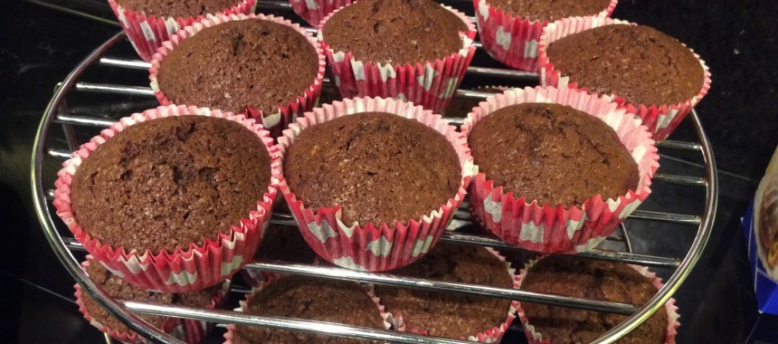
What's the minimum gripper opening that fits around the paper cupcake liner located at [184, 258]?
2.6 inches wide.
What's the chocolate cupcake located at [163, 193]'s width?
I'd put it at 2.8 inches.
